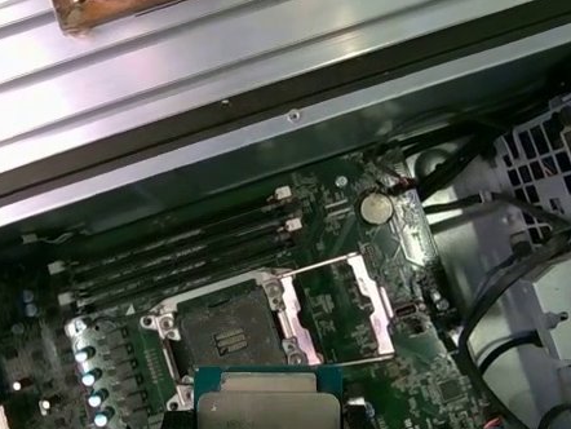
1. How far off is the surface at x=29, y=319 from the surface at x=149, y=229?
Roughly 3.8 in in a straight line.
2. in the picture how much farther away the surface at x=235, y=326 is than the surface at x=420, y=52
It's 5.1 in deeper.
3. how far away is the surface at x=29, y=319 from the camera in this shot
I'd estimate 12.3 in.
